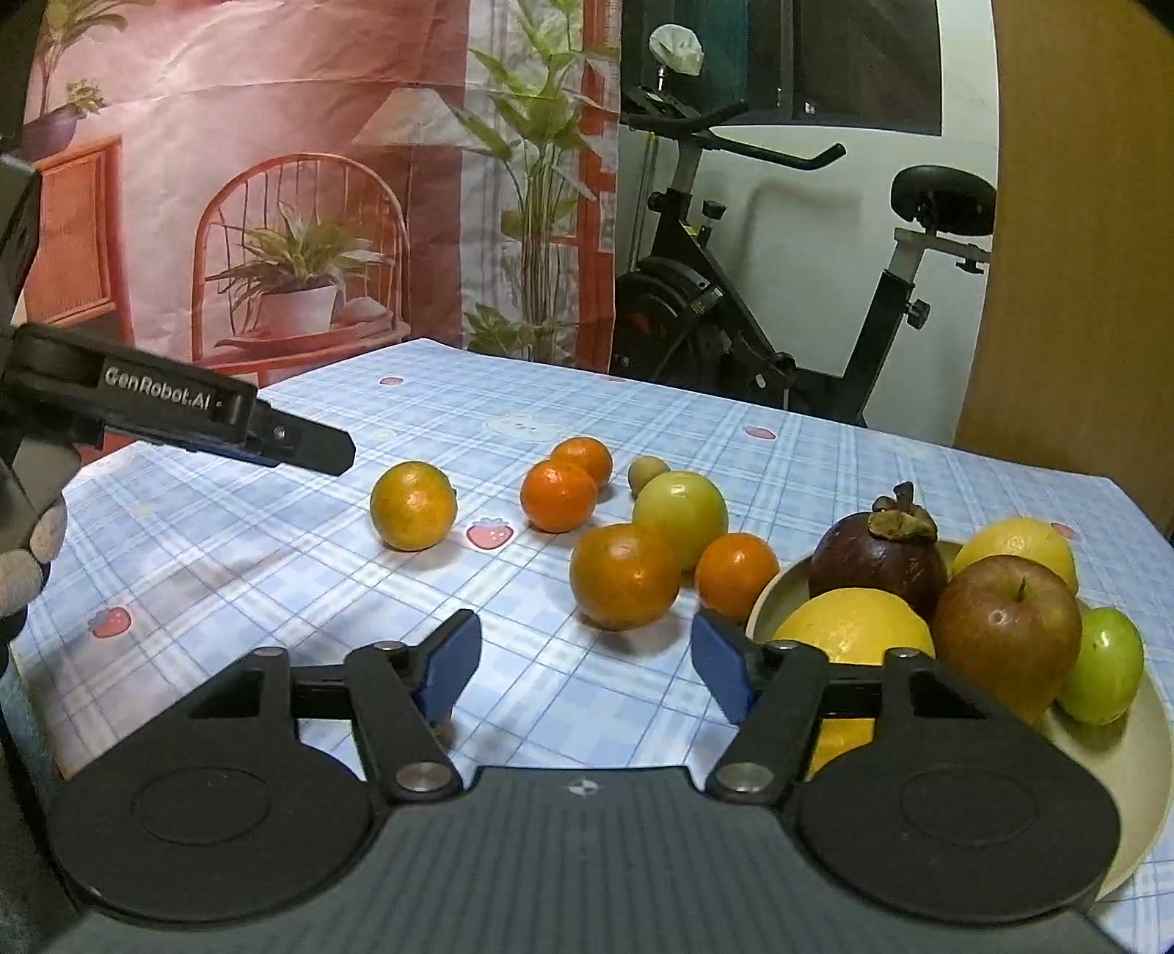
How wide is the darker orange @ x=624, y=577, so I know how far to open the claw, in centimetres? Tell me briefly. Edge to edge, the darker orange @ x=624, y=577 spans 4.3cm.
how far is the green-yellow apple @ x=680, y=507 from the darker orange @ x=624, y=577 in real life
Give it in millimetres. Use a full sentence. From the darker orange @ x=624, y=577 to the green-yellow apple @ x=680, y=507 it is 53mm.
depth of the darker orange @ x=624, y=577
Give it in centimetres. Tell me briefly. The depth of the darker orange @ x=624, y=577 is 19.9cm.
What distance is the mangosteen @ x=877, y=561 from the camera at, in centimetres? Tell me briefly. The mangosteen @ x=877, y=561 lies at roughly 17.5cm from the camera.
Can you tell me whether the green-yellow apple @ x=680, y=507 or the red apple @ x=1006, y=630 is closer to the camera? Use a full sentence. When the green-yellow apple @ x=680, y=507 and the red apple @ x=1006, y=630 are compared by distance to the camera, the closer is the red apple.
